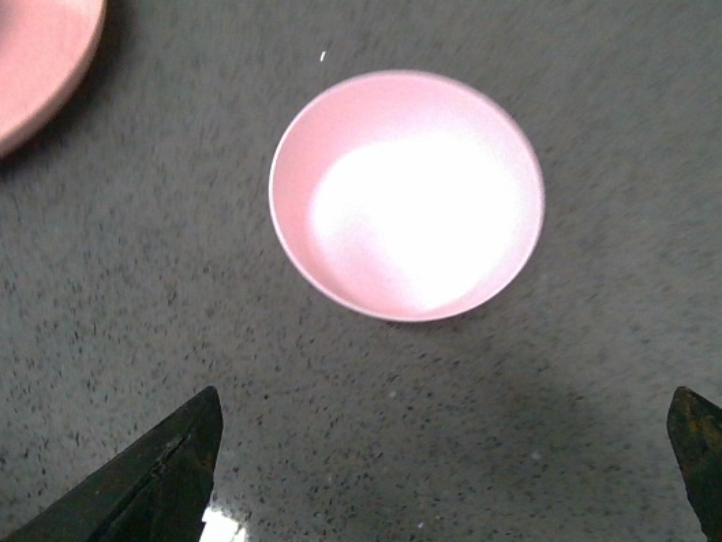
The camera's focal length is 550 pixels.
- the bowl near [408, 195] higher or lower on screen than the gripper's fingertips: higher
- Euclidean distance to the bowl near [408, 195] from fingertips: 201 mm
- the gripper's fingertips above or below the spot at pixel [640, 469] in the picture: above
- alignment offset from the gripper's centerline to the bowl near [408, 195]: right: 1 mm and down: 37 mm
